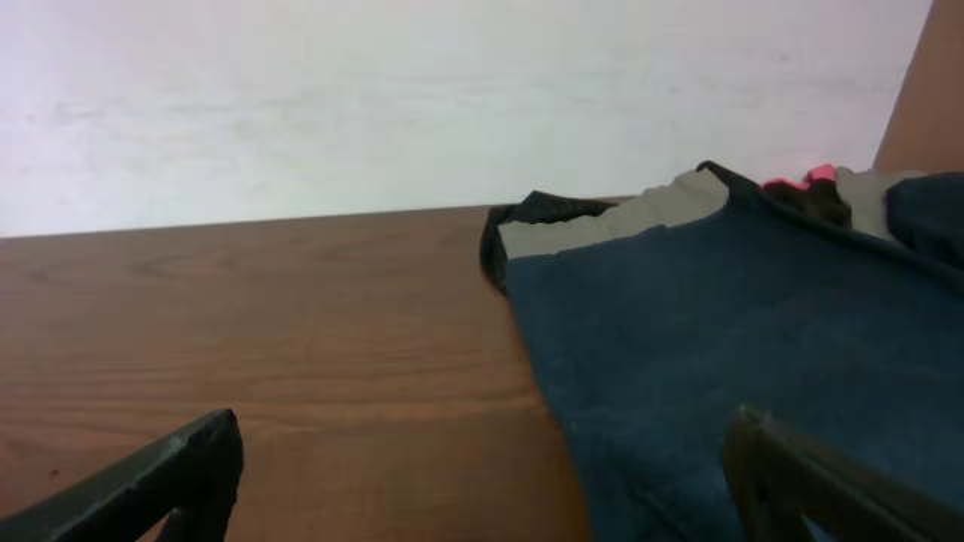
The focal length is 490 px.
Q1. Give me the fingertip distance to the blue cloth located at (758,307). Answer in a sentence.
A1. The separation between the fingertips and the blue cloth located at (758,307) measures 0.343 m.

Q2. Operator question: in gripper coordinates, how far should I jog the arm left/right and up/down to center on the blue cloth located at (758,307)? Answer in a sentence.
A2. In the gripper frame, pointing the fingers straight at the blue cloth located at (758,307) calls for a shift of 0.209 m to the right and 0.107 m down.

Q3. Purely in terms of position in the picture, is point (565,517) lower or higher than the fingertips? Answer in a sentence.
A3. In the picture, point (565,517) appears lower than the fingertips.

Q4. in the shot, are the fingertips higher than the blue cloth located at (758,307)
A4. No.

